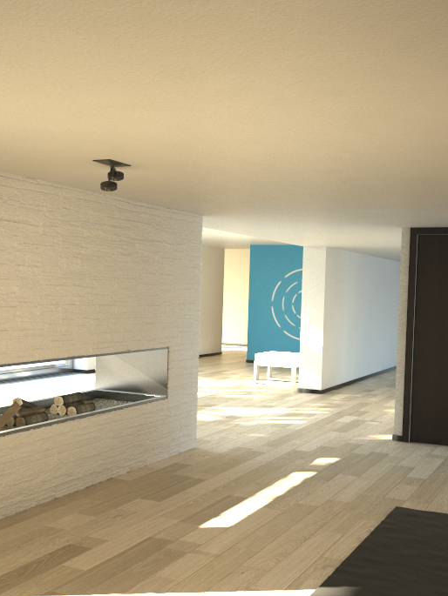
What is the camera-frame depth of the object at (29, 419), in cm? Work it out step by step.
Edges: (15, 421), (48, 414)
Actual size parallel to the image plane ≈ 22.1 cm
Size in the image = √((48 - 15)² + (421 - 414)²) = 34 px
Focal length ≈ 770 px
Depth = focal length × actual size / size in the image = 770 × 22.1 / 34 = 500.5 cm
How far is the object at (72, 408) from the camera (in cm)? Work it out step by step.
Edges: (59, 411), (84, 406)
Actual size parallel to the image plane ≈ 18.7 cm
Size in the image = √((84 - 59)² + (411 - 406)²) = 25 px
Depth = focal length × actual size / size in the image = 770 × 18.7 / 25 = 576.0 cm
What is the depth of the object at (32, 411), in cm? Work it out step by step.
Edges: (16, 413), (47, 413)
Actual size parallel to the image plane ≈ 20.3 cm
Size in the image = 47 - 16 = 31 px
Depth = focal length × actual size / size in the image = 770 × 20.3 / 31 = 504.2 cm
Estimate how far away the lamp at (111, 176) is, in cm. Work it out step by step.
Edges: (101, 189), (130, 165)
Actual size parallel to the image plane ≈ 18.9 cm
Size in the image = √((130 - 101)² + (189 - 165)²) = 38 px
Depth = focal length × actual size / size in the image = 770 × 18.9 / 38 = 383.0 cm
